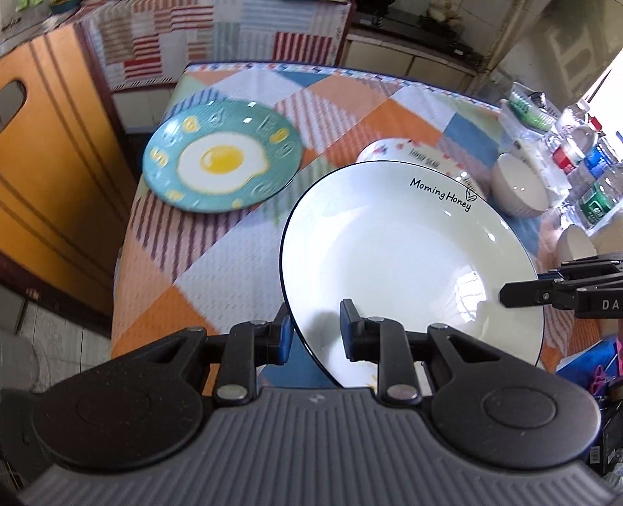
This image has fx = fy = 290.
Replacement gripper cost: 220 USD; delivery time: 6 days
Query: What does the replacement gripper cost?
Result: The replacement gripper costs 220 USD.
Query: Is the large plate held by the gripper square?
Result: No, it's round.
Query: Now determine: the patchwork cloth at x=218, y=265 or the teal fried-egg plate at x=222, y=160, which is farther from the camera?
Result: The teal fried-egg plate.
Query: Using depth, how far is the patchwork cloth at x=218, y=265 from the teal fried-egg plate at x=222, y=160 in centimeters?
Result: Around 14.3 centimeters.
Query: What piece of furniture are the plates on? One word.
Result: Table
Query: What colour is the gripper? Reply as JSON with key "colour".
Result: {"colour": "black"}
